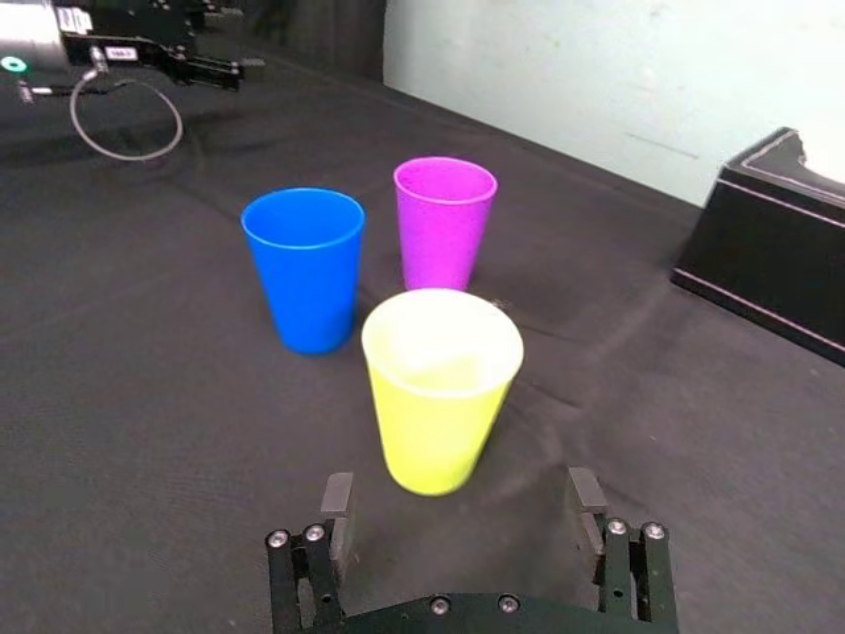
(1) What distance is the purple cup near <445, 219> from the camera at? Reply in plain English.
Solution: From the lens, the purple cup near <445, 219> is about 305 mm away.
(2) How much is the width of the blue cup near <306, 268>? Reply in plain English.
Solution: The blue cup near <306, 268> is approximately 56 mm in width.
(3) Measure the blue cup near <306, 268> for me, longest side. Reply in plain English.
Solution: Measured end to end, the blue cup near <306, 268> is approximately 93 mm.
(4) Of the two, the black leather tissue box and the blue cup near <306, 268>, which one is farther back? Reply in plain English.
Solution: As for the black leather tissue box and the blue cup near <306, 268>, the farther away is the black leather tissue box.
